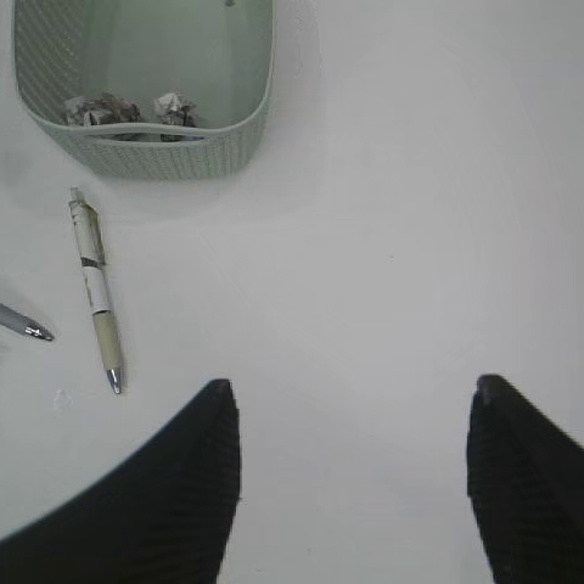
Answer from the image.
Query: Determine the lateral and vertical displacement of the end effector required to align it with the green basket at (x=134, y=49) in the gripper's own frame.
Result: Left 16.3 cm, then up 3.4 cm
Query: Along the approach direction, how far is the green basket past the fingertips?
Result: 40.7 cm
